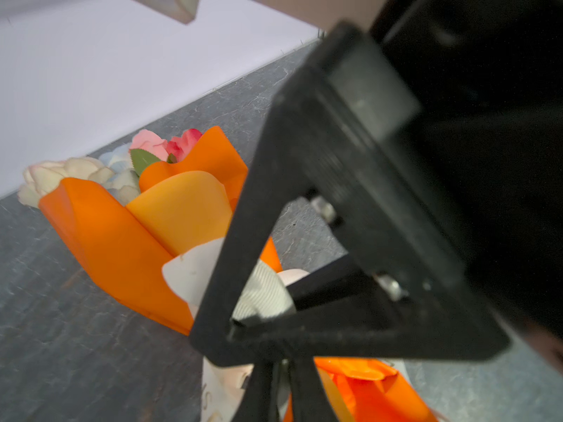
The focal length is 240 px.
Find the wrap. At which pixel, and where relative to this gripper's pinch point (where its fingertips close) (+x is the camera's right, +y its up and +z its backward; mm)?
(109,237), offset (-141, 29, -100)

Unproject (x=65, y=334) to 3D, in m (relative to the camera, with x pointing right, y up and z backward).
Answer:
(-0.221, -0.119, -0.242)

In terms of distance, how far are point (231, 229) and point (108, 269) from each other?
18.9 cm

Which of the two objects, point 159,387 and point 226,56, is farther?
point 226,56

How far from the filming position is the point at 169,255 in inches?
7.89

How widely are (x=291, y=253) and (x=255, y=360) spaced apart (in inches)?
8.73

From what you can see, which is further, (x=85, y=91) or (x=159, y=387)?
(x=85, y=91)

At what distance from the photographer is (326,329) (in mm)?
62

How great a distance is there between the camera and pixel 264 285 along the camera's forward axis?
7.4cm

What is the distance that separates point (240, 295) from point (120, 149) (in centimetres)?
32.0

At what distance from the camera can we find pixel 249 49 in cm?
53.4

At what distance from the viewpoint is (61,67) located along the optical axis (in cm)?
33.1

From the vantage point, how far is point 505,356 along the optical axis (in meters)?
0.23

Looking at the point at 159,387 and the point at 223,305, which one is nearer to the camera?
the point at 223,305

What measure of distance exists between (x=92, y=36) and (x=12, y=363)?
39.0cm

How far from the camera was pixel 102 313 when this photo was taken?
0.832ft

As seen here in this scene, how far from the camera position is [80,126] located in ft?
1.24

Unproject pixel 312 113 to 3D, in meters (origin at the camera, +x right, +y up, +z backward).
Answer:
(0.005, 0.015, -0.039)
